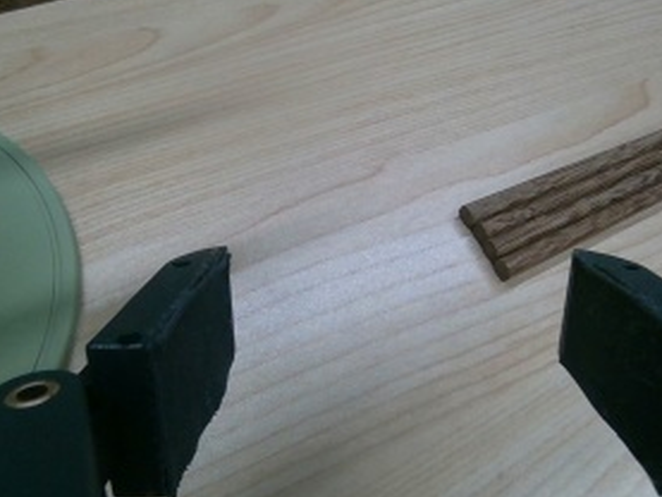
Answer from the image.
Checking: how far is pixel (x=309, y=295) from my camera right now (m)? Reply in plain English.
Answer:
Pixel (x=309, y=295) lies at roughly 0.152 metres from the camera.
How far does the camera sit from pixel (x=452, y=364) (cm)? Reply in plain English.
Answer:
Pixel (x=452, y=364) has a depth from the camera of 14.6 centimetres.
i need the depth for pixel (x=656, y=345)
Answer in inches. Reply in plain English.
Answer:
The range from the camera to pixel (x=656, y=345) is 2.8 inches.
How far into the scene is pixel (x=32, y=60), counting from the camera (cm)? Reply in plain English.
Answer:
In this image, the depth of pixel (x=32, y=60) is roughly 18.9 centimetres.
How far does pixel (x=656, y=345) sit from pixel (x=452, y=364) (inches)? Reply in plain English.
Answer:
The Euclidean distance from pixel (x=452, y=364) to pixel (x=656, y=345) measures 3.0 inches.
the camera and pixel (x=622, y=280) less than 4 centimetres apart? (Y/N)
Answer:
N
